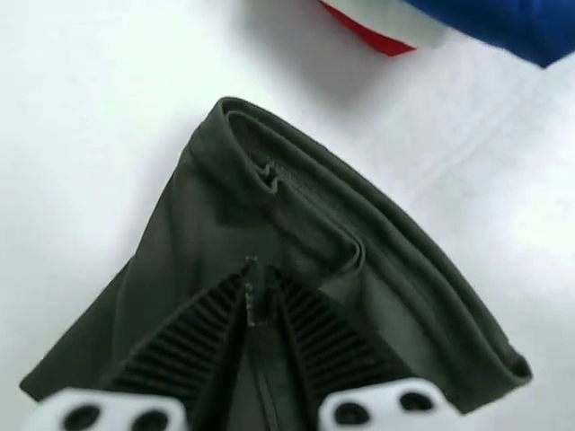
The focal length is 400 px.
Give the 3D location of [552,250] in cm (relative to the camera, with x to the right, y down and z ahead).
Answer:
(11.9, 1.6, 18.3)

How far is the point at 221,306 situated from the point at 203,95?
11.3 centimetres

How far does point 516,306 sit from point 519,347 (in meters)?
0.019

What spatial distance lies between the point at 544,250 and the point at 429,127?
0.076 m

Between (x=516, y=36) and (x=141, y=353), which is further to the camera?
(x=516, y=36)

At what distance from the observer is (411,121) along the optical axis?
183mm

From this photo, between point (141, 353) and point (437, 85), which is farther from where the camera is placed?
point (437, 85)

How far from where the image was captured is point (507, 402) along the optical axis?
0.187 meters

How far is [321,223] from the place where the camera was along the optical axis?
165mm

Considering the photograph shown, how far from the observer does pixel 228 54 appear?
0.607ft

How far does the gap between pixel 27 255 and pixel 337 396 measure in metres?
0.179

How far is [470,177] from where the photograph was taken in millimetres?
183

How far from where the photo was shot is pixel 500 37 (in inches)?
4.37

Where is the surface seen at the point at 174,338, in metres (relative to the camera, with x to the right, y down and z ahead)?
(-0.026, 0.029, 0.094)

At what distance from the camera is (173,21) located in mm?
186

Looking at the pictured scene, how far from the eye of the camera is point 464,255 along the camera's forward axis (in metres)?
0.185
